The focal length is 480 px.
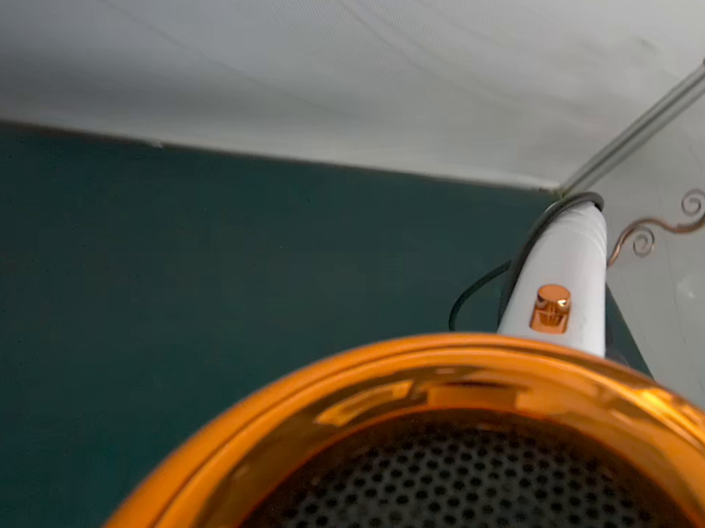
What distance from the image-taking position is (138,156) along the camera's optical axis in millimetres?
488

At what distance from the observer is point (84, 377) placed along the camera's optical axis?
1.250 feet

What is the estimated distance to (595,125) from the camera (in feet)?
2.42

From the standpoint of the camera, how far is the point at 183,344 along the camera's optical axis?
1.375ft

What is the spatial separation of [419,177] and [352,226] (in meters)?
0.16

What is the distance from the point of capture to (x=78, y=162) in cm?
46.0

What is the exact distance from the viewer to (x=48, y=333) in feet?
1.27

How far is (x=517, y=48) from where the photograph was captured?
53.3 cm

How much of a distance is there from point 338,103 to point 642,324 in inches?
25.63

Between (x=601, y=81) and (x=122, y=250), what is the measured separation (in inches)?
24.27

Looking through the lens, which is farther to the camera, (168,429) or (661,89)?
(661,89)

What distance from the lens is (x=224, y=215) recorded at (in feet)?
1.63

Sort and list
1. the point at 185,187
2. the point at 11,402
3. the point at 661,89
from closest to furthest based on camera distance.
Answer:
the point at 11,402, the point at 185,187, the point at 661,89

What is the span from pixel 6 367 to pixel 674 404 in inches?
15.84

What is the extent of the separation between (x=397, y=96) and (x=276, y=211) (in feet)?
0.59

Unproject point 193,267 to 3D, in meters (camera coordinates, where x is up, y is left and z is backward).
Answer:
(-0.003, 0.129, -0.456)

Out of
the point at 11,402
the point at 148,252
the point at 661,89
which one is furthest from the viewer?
the point at 661,89

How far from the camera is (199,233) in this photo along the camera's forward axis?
47.5cm

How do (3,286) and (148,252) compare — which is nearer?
(3,286)

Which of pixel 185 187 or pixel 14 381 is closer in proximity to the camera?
pixel 14 381

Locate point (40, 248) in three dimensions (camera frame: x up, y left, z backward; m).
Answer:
(0.010, 0.219, -0.413)

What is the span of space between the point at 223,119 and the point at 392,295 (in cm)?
23.5

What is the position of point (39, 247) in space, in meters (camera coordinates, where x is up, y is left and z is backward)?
(0.010, 0.219, -0.412)
